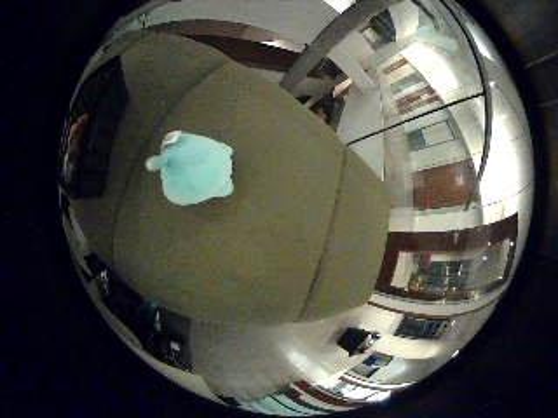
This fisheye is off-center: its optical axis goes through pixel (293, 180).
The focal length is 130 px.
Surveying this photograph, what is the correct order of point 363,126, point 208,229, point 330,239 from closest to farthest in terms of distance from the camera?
point 208,229
point 330,239
point 363,126

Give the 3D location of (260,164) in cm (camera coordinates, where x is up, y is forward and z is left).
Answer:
(3.4, 32.0, 8.6)

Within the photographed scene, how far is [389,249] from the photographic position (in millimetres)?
1258

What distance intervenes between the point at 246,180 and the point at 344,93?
247.11 inches

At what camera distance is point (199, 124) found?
0.816 ft

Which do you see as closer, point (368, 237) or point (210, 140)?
point (210, 140)

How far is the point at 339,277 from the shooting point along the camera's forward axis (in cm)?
39.8

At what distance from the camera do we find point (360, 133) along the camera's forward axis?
2983 mm

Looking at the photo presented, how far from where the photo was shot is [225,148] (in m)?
0.208

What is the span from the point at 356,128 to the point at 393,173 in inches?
70.74

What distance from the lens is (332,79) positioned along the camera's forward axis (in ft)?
14.803

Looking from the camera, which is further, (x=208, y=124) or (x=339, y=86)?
(x=339, y=86)

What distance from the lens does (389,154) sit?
210.0 cm

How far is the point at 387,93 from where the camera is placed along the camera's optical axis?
9.617 feet

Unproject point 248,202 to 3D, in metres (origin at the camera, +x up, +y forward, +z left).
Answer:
(-0.058, 0.288, 0.107)

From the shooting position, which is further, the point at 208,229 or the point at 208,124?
the point at 208,124

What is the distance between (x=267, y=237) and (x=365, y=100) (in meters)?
4.792

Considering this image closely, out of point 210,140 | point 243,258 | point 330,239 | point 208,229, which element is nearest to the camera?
point 210,140

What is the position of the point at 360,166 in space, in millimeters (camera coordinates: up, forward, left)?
(56, 584, -313)

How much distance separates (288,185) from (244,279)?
265mm

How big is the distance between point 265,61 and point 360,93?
11.513ft

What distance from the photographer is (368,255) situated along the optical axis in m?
0.523

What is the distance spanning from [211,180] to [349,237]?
0.498 m
